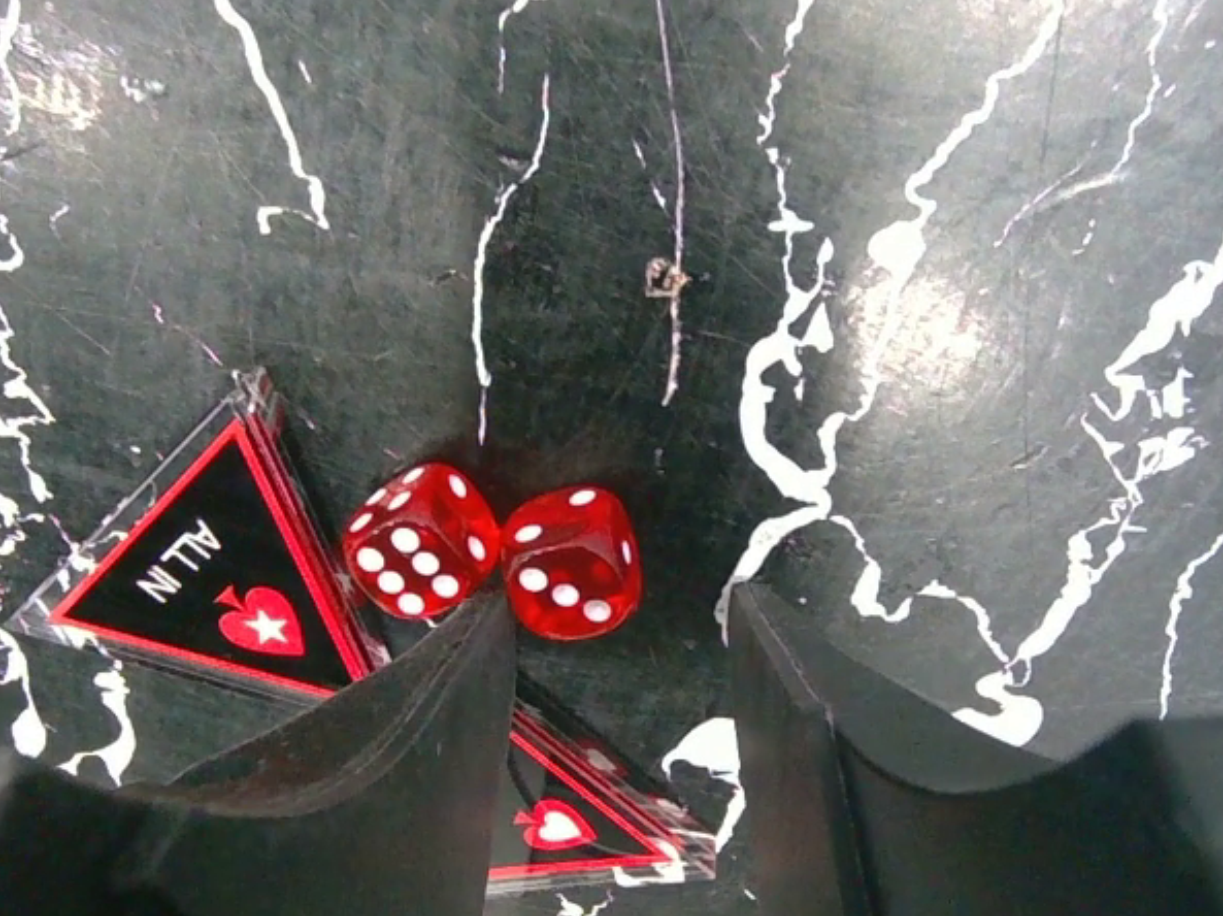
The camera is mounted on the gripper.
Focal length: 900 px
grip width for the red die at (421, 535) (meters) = 0.023
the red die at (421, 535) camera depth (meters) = 0.131
